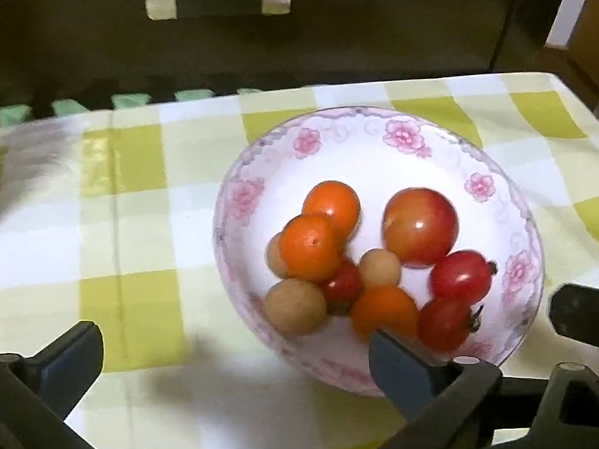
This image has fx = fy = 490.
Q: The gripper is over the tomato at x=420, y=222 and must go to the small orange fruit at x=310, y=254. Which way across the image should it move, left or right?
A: Left
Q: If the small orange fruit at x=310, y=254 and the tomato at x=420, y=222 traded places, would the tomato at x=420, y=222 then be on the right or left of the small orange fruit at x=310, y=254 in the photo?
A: Left
